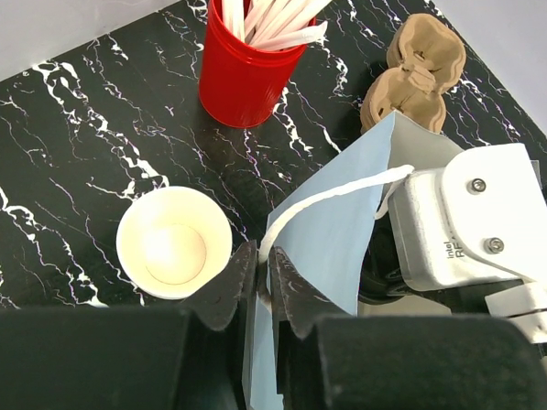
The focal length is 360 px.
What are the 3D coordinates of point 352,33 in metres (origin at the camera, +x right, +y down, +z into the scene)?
(0.125, -0.272, 0.566)

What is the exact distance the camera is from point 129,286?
1.281 ft

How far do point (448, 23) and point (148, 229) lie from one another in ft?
2.12

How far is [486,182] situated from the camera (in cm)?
11.9

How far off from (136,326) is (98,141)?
1.441 ft

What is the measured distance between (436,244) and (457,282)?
0.043 feet

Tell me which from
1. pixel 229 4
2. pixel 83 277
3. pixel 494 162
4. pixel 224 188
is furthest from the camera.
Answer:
pixel 224 188

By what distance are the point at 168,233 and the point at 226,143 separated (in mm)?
209

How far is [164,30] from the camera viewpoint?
48.0cm

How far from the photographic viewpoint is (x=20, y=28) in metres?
0.37

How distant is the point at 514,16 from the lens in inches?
23.56

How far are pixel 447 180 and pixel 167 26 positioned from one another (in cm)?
47.8

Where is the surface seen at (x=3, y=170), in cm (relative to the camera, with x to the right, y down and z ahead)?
(-29.7, -3.8, 38.6)

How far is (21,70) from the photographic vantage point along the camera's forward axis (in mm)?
416

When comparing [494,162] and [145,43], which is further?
[145,43]

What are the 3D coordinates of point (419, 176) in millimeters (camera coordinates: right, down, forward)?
(51, -10, 126)

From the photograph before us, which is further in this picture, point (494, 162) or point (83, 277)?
point (83, 277)

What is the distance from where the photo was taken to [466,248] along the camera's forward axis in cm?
11.4

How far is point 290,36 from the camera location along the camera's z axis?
1.075 ft

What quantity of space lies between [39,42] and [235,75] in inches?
9.28

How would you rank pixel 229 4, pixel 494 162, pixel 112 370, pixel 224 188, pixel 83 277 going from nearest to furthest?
pixel 112 370 → pixel 494 162 → pixel 229 4 → pixel 83 277 → pixel 224 188

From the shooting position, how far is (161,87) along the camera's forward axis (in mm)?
458

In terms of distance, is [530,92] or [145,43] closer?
[145,43]
